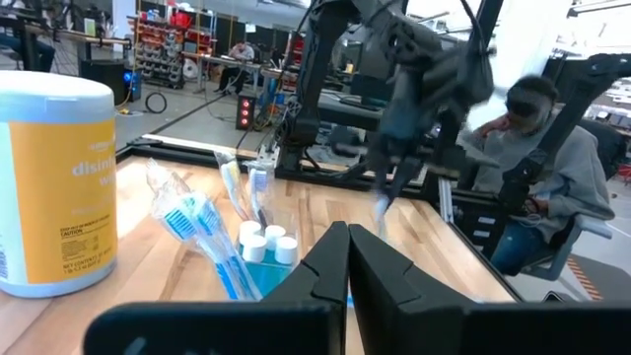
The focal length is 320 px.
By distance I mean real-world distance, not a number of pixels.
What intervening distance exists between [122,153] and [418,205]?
2.027 ft

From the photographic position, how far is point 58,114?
25.1 cm

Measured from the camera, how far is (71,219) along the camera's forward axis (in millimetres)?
289

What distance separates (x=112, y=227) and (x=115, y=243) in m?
0.024

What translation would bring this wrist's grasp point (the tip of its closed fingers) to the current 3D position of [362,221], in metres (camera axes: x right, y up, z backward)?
(0.071, -0.058, -0.476)

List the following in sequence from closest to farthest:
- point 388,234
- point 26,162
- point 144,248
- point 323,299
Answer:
point 323,299 < point 26,162 < point 144,248 < point 388,234

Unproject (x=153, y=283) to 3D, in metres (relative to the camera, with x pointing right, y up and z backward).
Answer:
(-0.182, -0.115, -0.349)

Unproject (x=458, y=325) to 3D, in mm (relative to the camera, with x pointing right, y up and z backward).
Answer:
(17, -17, -37)

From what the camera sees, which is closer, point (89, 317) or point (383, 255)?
point (383, 255)

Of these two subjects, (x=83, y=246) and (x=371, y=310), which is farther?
(x=83, y=246)

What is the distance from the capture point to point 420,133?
0.411 metres

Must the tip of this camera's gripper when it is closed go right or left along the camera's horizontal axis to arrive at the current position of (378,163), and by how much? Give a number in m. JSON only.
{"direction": "right", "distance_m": 0.071}

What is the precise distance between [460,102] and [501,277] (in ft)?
0.986

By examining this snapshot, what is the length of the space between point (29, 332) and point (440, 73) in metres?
0.493

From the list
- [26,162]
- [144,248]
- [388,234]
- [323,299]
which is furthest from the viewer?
[388,234]

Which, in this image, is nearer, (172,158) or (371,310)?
(371,310)

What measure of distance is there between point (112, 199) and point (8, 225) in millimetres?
79

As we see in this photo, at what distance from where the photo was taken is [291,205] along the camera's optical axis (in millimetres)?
586

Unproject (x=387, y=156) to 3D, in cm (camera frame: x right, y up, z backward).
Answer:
(9.3, 3.1, -42.6)

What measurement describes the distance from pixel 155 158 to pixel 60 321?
0.414 metres

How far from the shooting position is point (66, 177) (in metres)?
0.272

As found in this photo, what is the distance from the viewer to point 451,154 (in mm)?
420

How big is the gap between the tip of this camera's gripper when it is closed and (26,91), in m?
0.278

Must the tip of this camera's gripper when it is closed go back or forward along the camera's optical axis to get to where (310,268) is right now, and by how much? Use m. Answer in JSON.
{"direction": "back", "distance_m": 0.037}

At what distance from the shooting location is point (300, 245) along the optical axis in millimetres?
475

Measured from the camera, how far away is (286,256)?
322 millimetres

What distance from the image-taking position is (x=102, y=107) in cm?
27.8
